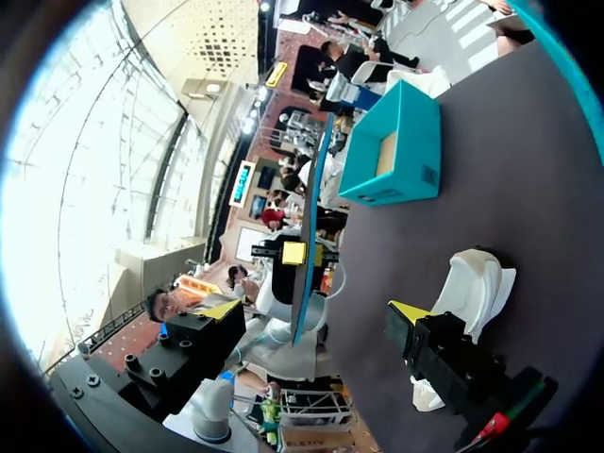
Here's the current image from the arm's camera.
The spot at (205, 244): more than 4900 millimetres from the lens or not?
Yes.

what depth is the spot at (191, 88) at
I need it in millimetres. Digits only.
4132

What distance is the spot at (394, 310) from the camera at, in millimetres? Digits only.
98

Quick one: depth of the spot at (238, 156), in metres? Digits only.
6.796

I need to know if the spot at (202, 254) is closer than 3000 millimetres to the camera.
No.

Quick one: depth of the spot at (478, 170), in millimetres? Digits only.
281

